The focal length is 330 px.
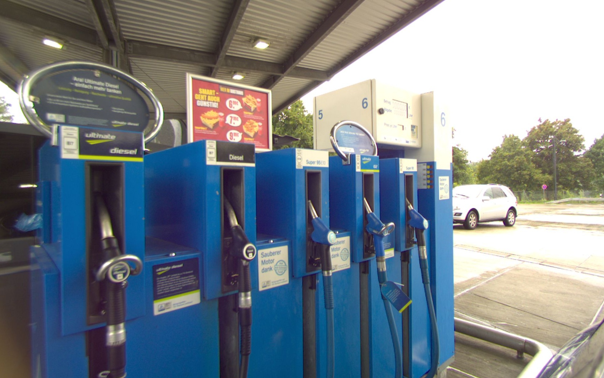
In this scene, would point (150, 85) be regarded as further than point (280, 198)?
No

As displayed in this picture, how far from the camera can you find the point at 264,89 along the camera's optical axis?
1681 millimetres

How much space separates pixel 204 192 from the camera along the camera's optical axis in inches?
74.0

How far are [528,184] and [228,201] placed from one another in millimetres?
58407

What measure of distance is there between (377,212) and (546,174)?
40698mm

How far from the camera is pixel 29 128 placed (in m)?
1.94

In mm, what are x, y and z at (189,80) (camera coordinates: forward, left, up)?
(1438, 489, 450)

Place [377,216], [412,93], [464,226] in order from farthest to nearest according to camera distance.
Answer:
[377,216] → [464,226] → [412,93]

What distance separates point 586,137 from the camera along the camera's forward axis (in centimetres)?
4762

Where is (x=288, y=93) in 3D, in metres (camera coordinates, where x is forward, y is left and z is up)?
(1.55, 0.06, 0.43)

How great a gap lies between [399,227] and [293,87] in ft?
38.7

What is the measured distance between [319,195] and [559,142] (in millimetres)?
59499

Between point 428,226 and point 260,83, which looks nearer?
point 260,83

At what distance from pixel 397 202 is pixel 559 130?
36092 millimetres

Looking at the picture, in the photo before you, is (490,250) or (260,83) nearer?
(260,83)

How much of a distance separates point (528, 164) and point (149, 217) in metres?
57.2

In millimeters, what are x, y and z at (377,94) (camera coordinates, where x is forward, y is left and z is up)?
(1979, -444, 535)

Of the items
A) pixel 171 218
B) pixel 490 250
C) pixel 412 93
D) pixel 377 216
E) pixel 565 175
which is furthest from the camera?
pixel 565 175

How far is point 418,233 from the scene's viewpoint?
36.9 ft

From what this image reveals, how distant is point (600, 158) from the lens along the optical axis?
5265 cm

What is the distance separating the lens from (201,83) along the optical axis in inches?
57.7

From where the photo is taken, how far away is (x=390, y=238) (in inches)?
402

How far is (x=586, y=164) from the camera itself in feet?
157
